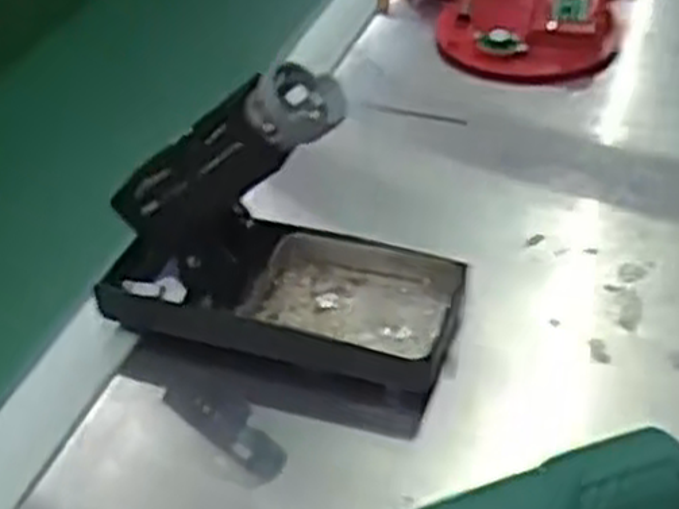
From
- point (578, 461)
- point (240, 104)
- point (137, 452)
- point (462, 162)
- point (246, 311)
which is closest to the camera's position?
point (578, 461)

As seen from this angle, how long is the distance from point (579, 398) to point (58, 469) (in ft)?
0.94

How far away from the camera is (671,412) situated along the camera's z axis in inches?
19.09

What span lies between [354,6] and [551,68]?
23.0 centimetres

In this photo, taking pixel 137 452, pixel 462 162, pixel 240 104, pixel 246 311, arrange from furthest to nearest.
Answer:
pixel 462 162
pixel 137 452
pixel 246 311
pixel 240 104

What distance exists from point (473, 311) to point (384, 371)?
67 mm

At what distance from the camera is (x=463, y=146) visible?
27.51 inches

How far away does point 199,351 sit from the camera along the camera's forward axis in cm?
50.5

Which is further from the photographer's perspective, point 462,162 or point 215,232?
point 462,162

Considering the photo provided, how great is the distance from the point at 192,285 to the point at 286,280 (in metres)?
0.05

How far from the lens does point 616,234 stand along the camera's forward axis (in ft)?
1.85

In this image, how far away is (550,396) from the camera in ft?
1.62

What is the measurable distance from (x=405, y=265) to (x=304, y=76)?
4.68 inches

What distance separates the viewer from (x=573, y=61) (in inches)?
28.42

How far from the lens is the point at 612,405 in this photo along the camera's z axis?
0.49 meters

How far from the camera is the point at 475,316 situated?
1.686ft

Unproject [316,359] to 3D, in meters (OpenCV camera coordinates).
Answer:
(-0.010, 0.048, 0.482)

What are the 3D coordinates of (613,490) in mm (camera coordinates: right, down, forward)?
(73, 63, 289)

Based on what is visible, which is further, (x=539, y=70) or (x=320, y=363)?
(x=539, y=70)

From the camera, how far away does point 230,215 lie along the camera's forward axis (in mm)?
527

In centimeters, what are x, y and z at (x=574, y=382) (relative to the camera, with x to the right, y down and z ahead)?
(10.7, 5.9, 49.5)

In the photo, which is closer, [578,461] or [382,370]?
[578,461]

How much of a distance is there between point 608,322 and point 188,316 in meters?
0.20
